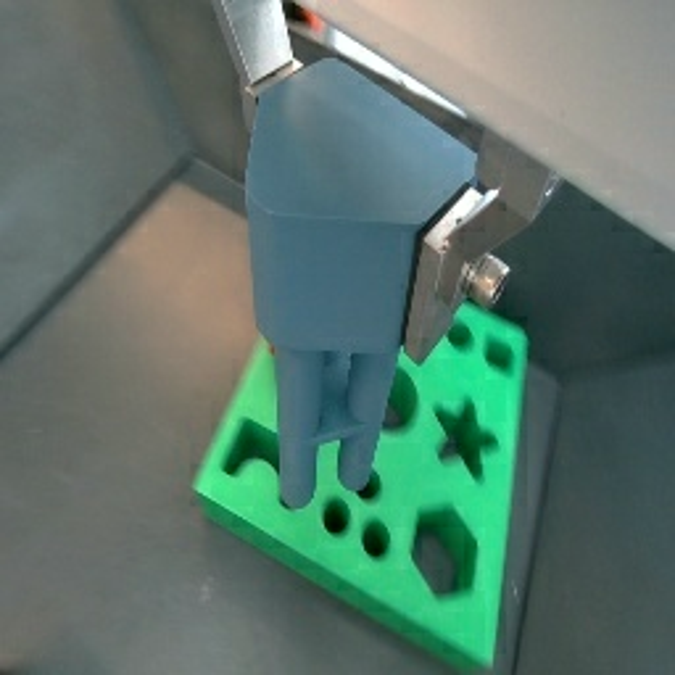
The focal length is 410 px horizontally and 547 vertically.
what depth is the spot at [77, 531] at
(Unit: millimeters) about 331 mm
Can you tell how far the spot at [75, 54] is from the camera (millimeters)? about 450 mm
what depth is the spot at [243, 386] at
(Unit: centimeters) about 34.8 cm
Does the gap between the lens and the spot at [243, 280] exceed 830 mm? no
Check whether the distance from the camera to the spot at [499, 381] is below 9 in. no
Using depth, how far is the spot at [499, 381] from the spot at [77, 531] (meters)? about 0.375 m
